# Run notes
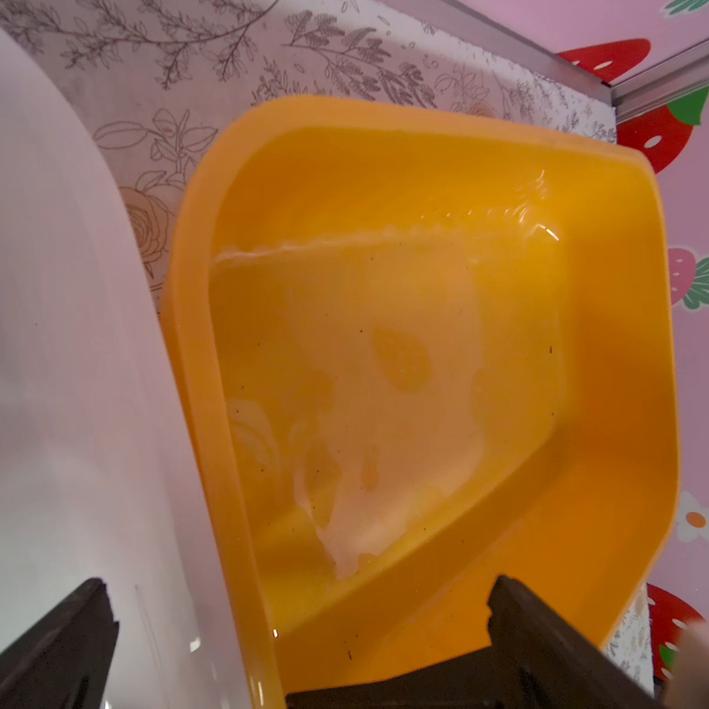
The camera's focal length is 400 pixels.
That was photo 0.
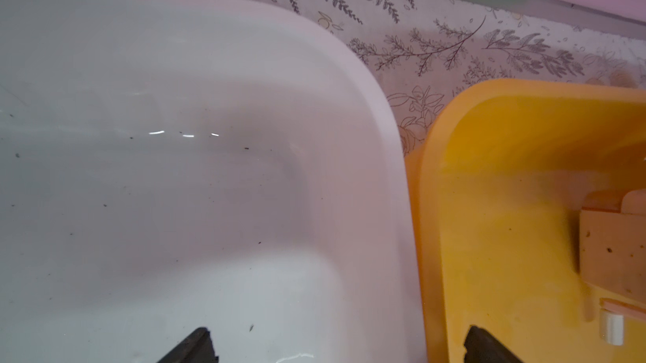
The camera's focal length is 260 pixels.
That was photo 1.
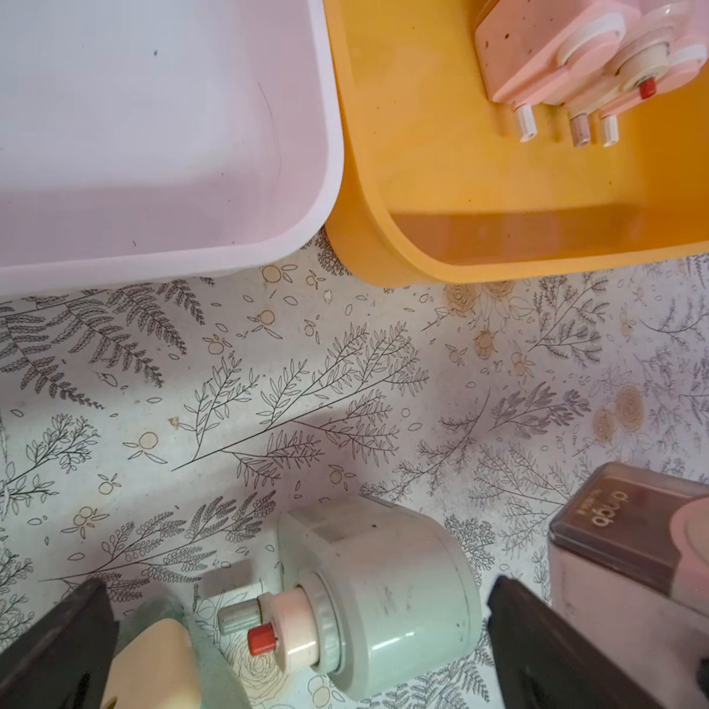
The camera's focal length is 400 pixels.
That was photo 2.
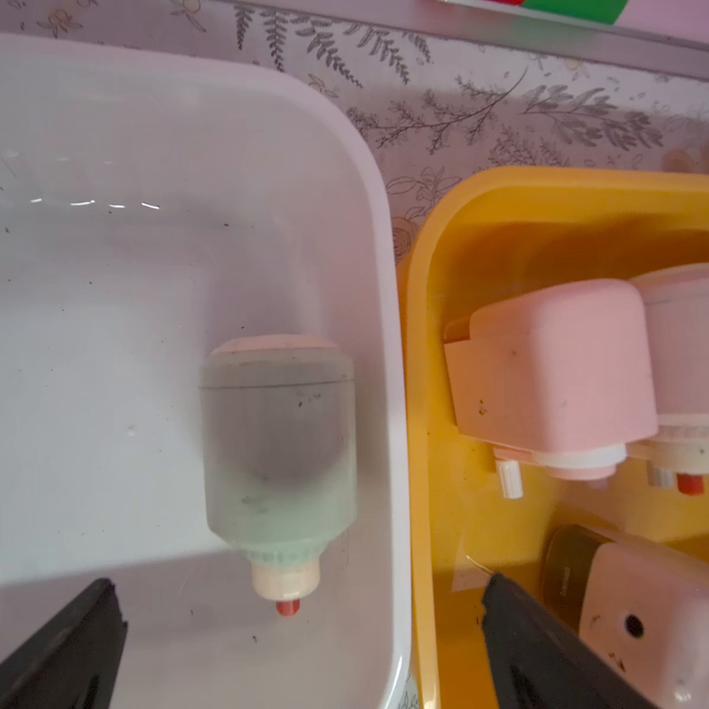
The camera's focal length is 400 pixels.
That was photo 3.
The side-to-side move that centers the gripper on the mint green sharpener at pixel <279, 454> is 0.9 centimeters left.
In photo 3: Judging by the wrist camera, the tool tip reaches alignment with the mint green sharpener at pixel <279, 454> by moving up.
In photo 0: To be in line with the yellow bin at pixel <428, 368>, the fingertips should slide 6.9 centimeters right.
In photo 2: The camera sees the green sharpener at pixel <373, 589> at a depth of 14.5 centimeters.
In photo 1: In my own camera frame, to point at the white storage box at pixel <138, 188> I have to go up.
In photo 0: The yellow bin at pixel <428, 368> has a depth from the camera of 22.7 centimeters.
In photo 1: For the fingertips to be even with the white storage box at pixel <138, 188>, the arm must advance 5.5 centimeters.
